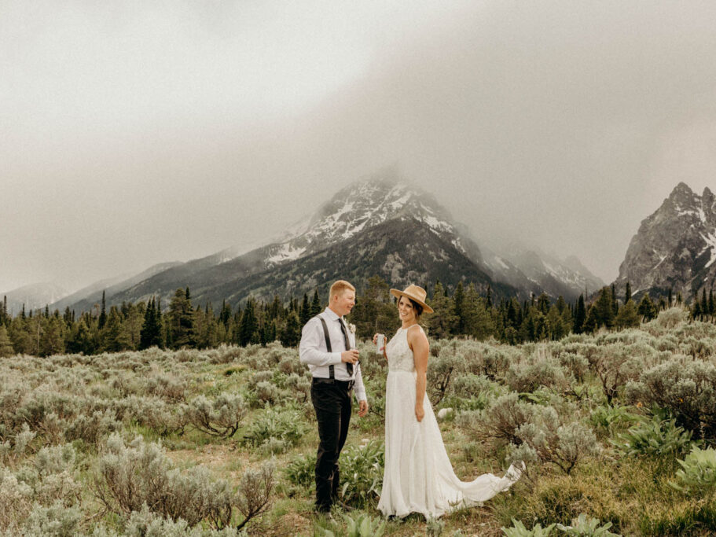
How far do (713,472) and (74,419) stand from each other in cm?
930

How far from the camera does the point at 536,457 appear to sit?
4.75 meters

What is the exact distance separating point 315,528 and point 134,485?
74.3 inches

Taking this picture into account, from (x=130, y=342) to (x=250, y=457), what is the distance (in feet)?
205

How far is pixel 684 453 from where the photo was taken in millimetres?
4524

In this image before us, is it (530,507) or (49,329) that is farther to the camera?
(49,329)

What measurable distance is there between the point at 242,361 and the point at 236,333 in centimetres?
6115

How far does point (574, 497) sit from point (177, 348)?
180ft

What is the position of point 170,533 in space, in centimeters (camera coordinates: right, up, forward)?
(-135, -192, 291)

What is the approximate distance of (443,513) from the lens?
4.45 meters

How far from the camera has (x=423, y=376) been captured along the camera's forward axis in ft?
15.2

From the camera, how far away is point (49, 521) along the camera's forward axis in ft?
10.1

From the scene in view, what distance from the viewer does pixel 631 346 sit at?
921cm

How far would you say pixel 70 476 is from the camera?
14.0 feet

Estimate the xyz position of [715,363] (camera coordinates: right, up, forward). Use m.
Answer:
(6.28, -1.68, 6.76)

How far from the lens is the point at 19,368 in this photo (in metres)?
18.2

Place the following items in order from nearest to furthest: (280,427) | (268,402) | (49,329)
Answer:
(280,427), (268,402), (49,329)

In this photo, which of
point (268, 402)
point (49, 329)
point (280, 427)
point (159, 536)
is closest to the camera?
point (159, 536)

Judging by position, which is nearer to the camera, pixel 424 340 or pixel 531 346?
pixel 424 340

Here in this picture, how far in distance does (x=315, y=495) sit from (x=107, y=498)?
7.96ft

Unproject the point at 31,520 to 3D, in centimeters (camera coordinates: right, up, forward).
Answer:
(-248, -192, 309)

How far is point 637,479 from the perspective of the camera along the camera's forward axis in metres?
4.21
